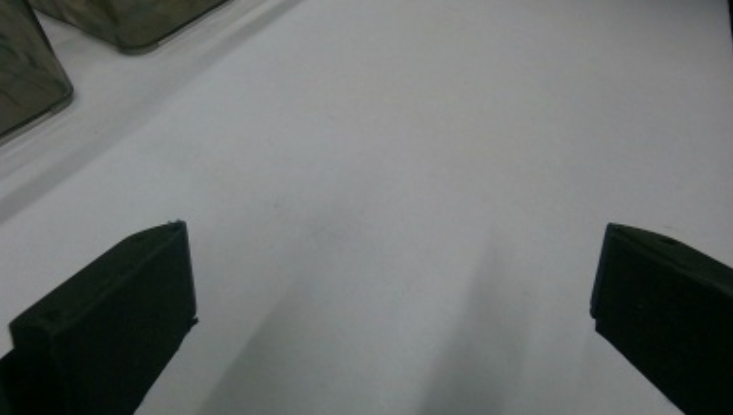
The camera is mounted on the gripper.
Compared with point (46, 261), is point (543, 36) farther from the camera?
A) No
B) Yes
Answer: B
How far is point (29, 123) from where the picture was taken?
A) 530 mm
B) 230 mm
C) 151 mm
D) 349 mm
Answer: C
What distance separates point (155, 287) from the camera?
A) 47 mm
B) 72 mm
Answer: B
So how far away from us is point (8, 229) in this picture?
A) 42 mm
B) 24 mm
C) 126 mm
D) 73 mm
Answer: C
